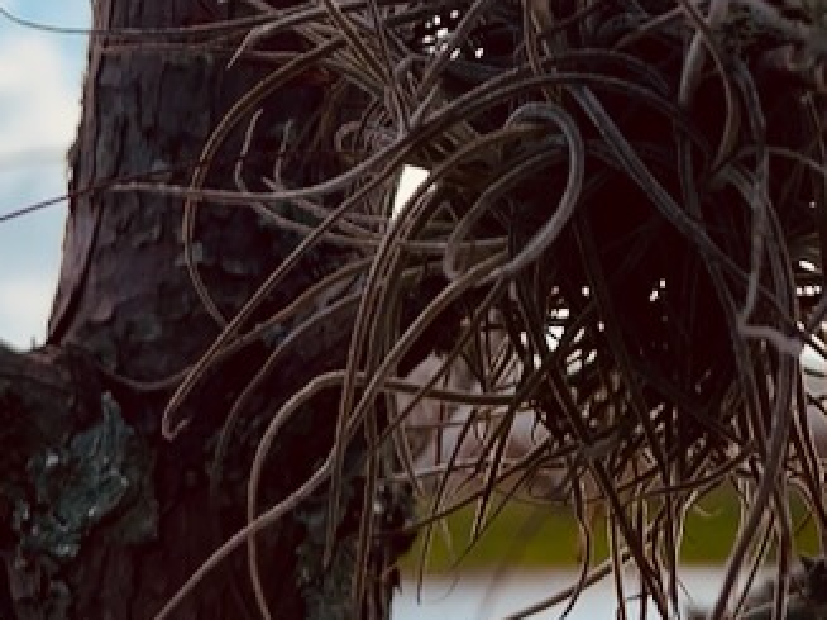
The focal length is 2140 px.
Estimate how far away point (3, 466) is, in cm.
42.8
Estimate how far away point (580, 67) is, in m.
0.347
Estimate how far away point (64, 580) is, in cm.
42.4
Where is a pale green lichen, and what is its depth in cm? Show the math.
Pixel: (89, 487)
Opposite edges: (31, 552), (135, 434)
Size in pixels = sqrt((135 - 31)^2 + (552 - 434)^2) = 157 px
Actual size: about 3.2 cm
Depth = focal length * actual size / size in pixels = 2140 * 3.2 / 157 = 43.6 cm
